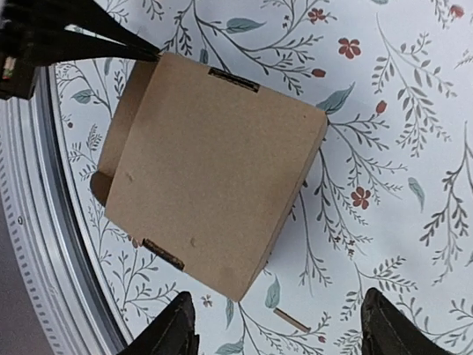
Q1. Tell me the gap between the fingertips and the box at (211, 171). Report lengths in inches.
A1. 3.2 in

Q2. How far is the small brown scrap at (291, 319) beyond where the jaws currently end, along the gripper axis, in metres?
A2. 0.066 m

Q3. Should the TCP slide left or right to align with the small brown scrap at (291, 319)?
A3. right

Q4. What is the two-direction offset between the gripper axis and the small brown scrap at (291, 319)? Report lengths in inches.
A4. right by 0.5 in, down by 4.3 in

